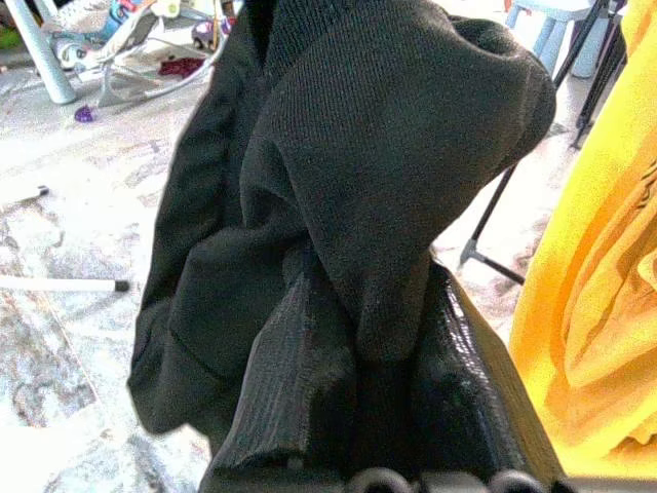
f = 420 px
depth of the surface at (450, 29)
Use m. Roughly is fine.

0.06 meters, roughly.

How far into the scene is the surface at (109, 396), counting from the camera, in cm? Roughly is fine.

I'd say 82 centimeters.

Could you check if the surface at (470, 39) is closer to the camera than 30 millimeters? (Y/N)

N

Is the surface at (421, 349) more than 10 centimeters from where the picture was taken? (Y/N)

N

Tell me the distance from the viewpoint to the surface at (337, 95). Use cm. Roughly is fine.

6 centimeters, roughly.

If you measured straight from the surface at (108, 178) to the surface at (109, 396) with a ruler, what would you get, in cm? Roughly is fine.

Roughly 72 centimeters in a straight line.

